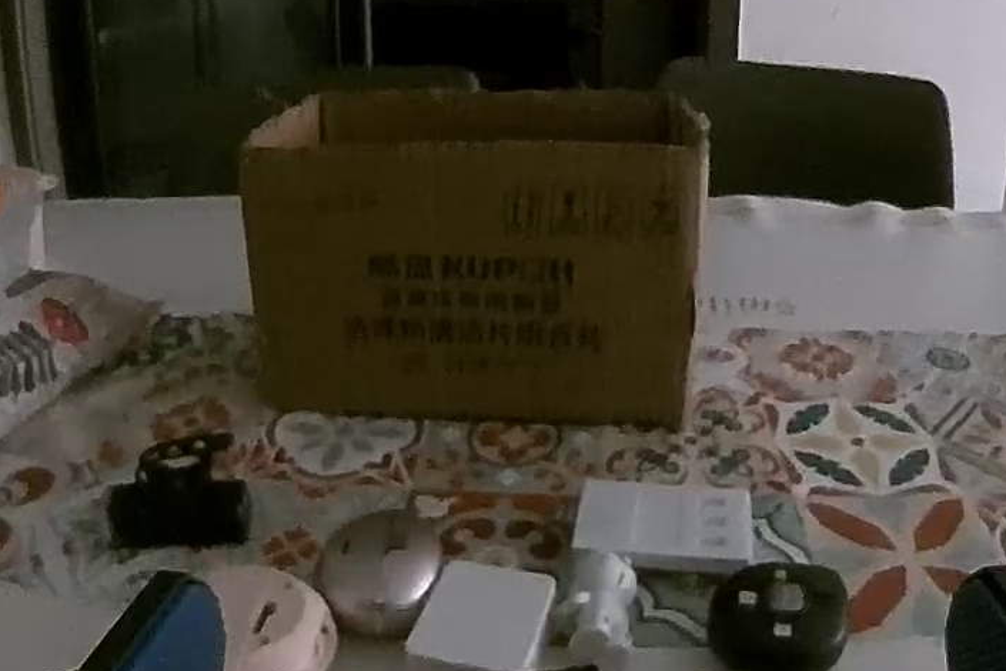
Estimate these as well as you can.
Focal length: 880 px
Q1. Would someone be mistaken to describe the silver mouse as bigger than the cardboard box @ 444,251?
A1. yes

Q2. At the same distance, could all of the cardboard box @ 444,251 be captured in a frame sized to just contain the silver mouse?
A2. no

